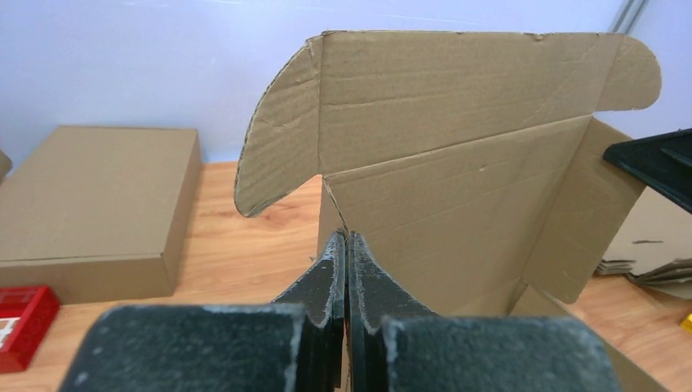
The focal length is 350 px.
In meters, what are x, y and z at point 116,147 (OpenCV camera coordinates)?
(-0.311, -0.068, 0.460)

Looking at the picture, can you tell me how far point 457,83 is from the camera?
7.05 inches

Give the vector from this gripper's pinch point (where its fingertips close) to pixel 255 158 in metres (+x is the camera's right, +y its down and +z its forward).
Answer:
(-0.034, -0.032, -0.021)

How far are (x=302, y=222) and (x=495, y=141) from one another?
318 millimetres

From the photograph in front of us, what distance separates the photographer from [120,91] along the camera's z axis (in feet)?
1.587

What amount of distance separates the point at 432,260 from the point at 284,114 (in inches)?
6.30

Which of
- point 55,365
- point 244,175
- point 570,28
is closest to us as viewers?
point 244,175

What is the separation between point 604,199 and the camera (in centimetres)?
28.6

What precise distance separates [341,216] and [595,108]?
9.62 inches

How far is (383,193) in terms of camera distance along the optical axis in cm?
18.6

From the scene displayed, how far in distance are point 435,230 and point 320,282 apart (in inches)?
6.05

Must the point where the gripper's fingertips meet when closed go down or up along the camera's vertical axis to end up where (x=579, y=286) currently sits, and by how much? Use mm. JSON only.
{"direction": "down", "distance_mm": 62}

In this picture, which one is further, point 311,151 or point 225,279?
point 225,279

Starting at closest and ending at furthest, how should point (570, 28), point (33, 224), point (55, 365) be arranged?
point (55, 365) → point (33, 224) → point (570, 28)

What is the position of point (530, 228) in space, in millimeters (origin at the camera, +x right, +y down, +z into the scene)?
(158, 26, 313)

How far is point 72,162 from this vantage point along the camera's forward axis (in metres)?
0.421

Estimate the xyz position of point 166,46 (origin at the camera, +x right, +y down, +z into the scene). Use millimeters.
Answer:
(-251, -205, 470)

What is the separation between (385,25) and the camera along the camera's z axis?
0.556 meters

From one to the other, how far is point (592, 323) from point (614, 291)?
3.24 inches

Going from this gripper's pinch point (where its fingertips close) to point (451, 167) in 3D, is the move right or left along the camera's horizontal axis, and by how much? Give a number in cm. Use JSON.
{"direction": "right", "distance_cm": 6.0}

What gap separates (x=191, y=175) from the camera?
472mm

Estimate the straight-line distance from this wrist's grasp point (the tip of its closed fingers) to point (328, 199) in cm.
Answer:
2.5

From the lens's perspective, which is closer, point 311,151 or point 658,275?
point 311,151

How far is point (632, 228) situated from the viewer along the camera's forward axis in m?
0.563

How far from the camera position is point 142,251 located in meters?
0.333

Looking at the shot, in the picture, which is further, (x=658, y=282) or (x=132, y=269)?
(x=658, y=282)

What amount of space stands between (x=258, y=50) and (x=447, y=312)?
43.8 centimetres
